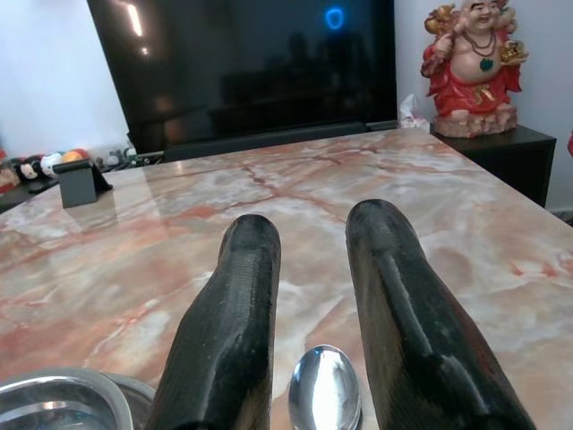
Tell me the distance from the camera to point (x=326, y=335). Give it in meters. Answer in JSON.
Answer:
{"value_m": 0.254}
Tell me the distance from the camera to the silver metal spoon at (x=324, y=388). Give it in meters. Answer in JSON.
Answer:
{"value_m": 0.193}
Tell me the distance from the camera to point (x=495, y=214). Give it in meters. Answer in JSON.
Answer:
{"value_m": 0.373}
Tell me the distance from the camera to point (x=106, y=288). Give it in meters. Answer in JSON.
Answer:
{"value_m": 0.358}
